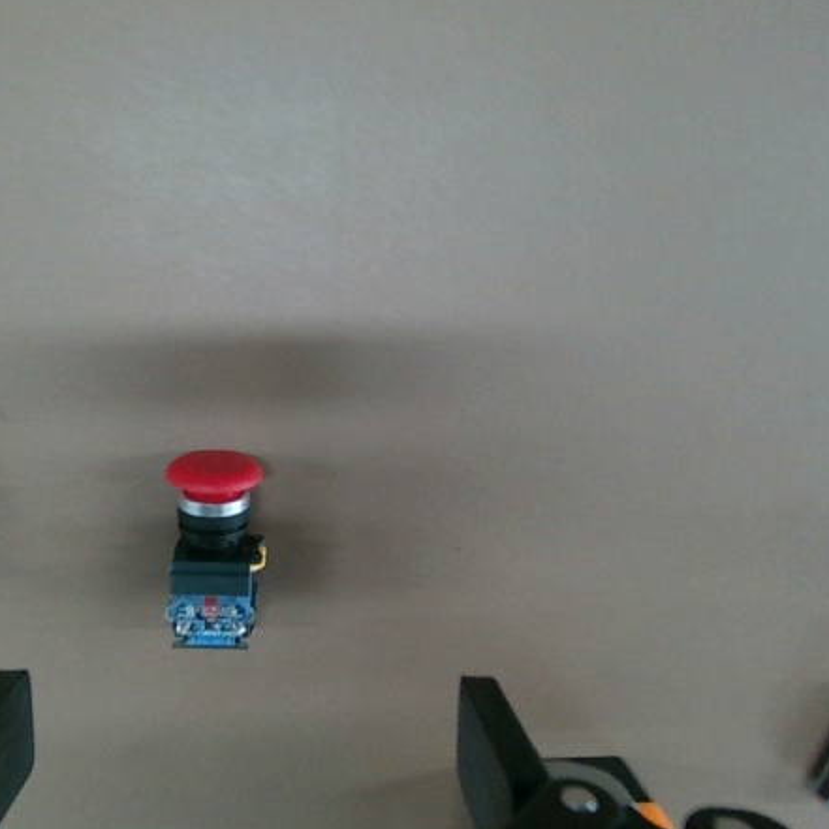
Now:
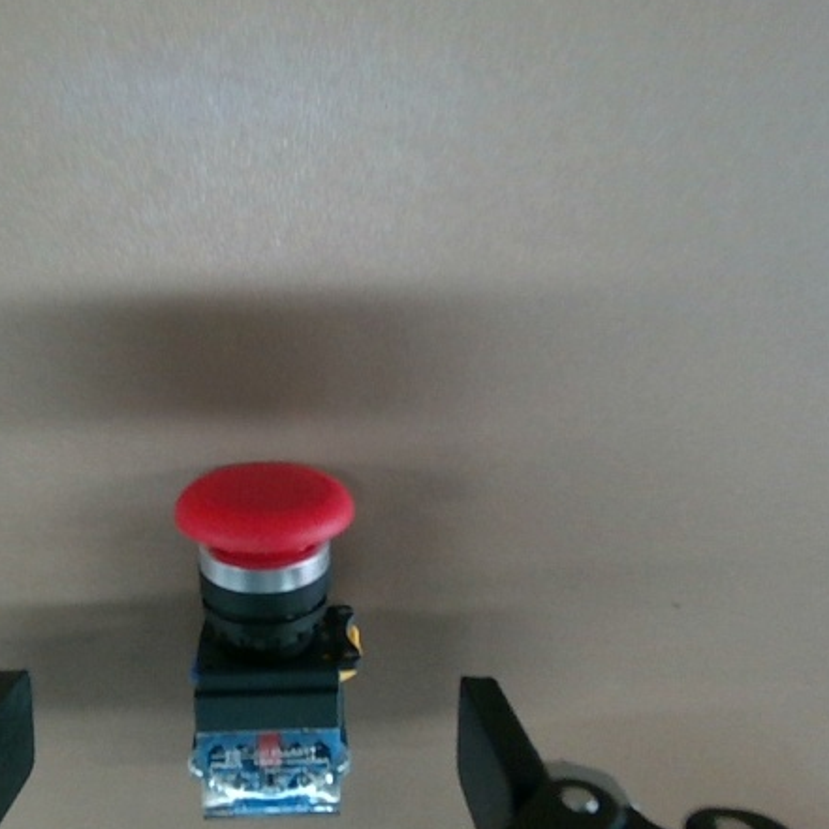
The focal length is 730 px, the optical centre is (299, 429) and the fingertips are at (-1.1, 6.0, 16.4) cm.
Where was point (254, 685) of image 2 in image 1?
[203, 569]
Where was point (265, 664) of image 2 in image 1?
[210, 558]
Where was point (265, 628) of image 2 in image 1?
[211, 537]
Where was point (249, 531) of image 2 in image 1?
[204, 484]
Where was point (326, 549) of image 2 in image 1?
[247, 496]
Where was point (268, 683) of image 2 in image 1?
[211, 569]
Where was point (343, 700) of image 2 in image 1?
[253, 581]
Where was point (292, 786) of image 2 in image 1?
[222, 630]
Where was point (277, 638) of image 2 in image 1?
[217, 543]
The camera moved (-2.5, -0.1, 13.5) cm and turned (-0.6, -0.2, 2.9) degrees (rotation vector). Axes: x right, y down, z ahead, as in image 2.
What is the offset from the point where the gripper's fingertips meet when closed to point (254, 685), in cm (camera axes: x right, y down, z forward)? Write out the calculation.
Match in image 1: (203, 569)
Lens distortion: small
Corrected for the turn = (203, 569) rotated by (0.6, 0.2, -2.9) degrees = (213, 566)
Disparity in y = 566 − 685 = -119 px
Pixels from centre = 566 − 429 = 137 px
Depth = (focal length × move down − pixels from centre × move ahead) ÷ disparity = (730 × (-0.1) − 137 × 13.5) ÷ (-119) = (-73 − 1849.5) ÷ (-119) = -1922.5 ÷ (-119) = 16.2 cm
Right of the camera = (x − centre x) × depth ÷ focal length = (254 − 299) × 16.2 ÷ 730 = -1.0 cm
Down from the camera = (y − centre y) × depth ÷ focal length = (685 − 429) × 16.2 ÷ 730 = 5.7 cm
From the fingertips = (right, down, depth) − fingertips = (-1.0, 5.7, 16.2) − (-1.1, 6.0, 16.4) = (0.1, -0.3, -0.2) cm
Would closing now pinch that exact spot? yes
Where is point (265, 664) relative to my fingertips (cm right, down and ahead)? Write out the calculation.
Match in image 1: (210, 558)
Lens distortion: small
Corrected for the turn = (210, 558) rotated by (0.6, 0.2, -2.9) degrees = (219, 554)
Disparity in y = 554 − 664 = -110 px
Pixels from centre = 554 − 429 = 125 px
Depth = (focal length × move down − pixels from centre × move ahead) ÷ disparity = (730 × (-0.1) − 125 × 13.5) ÷ (-110) = (-73 − 1687.5) ÷ (-110) = -1760.5 ÷ (-110) = 16.0 cm
Right of the camera = (x − centre x) × depth ÷ focal length = (265 − 299) × 16.0 ÷ 730 = -0.7 cm
Down from the camera = (y − centre y) × depth ÷ focal length = (664 − 429) × 16.0 ÷ 730 = 5.2 cm
From the fingertips = (right, down, depth) − fingertips = (-0.7, 5.2, 16.0) − (-1.1, 6.0, 16.4) = (0.4, -0.8, -0.4) cm
Would closing now pinch that exact spot? yes
